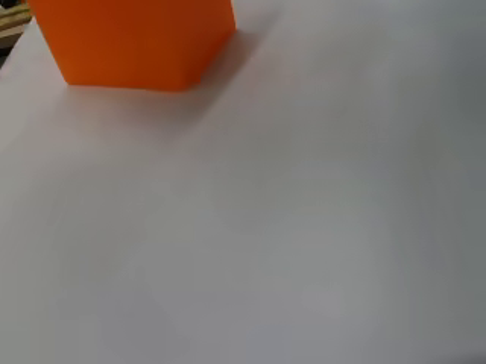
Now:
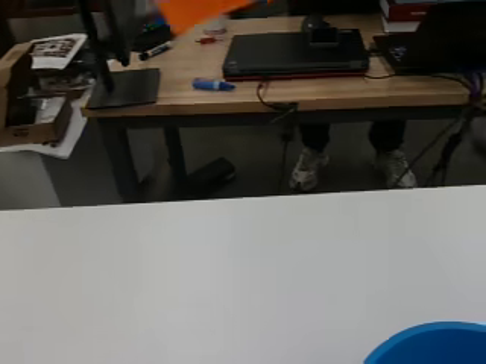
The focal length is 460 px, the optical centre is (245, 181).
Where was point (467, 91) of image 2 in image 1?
out of view
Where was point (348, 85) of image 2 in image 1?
out of view
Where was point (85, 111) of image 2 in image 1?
out of view
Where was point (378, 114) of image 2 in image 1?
out of view
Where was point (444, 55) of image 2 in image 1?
out of view
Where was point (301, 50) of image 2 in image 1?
out of view
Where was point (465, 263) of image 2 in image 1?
out of view
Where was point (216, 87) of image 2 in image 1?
out of view
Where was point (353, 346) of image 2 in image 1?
out of view
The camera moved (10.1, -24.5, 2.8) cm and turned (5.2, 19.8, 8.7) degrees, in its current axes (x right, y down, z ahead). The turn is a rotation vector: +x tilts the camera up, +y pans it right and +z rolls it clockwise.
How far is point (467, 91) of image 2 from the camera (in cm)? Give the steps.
In image 1: out of view, so can't triangulate
Depth ≈ 104.2 cm
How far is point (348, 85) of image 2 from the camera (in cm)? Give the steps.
In image 1: out of view, so can't triangulate
Depth ≈ 110.0 cm
